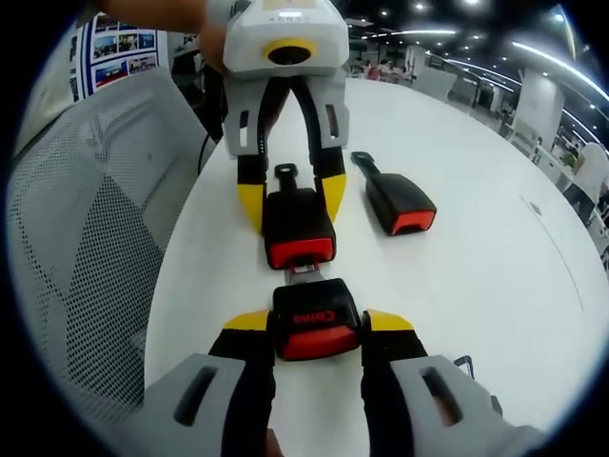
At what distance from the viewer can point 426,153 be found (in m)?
0.316

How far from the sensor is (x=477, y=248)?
6.77 inches

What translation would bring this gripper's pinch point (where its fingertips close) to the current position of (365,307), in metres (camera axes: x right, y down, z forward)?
(0.036, -0.004, 0.009)

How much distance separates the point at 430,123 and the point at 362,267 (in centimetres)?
56.0

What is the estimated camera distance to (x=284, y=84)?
0.385ft

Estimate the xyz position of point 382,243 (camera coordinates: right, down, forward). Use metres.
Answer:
(0.065, 0.014, 0.177)

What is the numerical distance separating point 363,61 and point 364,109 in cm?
550.5

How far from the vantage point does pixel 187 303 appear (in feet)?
0.426

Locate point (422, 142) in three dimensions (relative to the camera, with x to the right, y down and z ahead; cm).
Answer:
(23.6, -18.0, 35.2)

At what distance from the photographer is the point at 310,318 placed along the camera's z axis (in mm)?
104

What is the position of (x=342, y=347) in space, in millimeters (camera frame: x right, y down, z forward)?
(18, 67, 99)

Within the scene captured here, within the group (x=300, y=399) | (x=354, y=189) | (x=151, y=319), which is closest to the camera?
(x=300, y=399)

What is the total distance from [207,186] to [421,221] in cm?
25.0

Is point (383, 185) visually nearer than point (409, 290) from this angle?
No

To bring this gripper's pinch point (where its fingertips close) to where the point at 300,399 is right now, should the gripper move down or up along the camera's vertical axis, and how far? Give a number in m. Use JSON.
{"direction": "down", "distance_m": 0.043}

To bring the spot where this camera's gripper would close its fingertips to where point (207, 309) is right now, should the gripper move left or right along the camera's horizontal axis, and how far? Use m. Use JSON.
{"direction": "left", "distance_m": 0.081}

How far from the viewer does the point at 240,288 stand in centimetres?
14.3

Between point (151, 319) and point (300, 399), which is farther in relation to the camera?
point (151, 319)

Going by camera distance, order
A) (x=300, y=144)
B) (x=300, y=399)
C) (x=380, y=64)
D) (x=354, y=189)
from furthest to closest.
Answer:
(x=380, y=64)
(x=300, y=144)
(x=354, y=189)
(x=300, y=399)

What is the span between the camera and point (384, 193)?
179 millimetres

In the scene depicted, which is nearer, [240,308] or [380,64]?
[240,308]

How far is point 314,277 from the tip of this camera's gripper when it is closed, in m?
0.030

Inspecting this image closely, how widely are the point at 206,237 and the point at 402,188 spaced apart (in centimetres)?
19.8

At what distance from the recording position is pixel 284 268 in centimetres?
15.0

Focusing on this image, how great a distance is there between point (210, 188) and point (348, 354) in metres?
0.234

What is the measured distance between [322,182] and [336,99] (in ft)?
0.219

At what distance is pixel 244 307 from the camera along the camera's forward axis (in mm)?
133
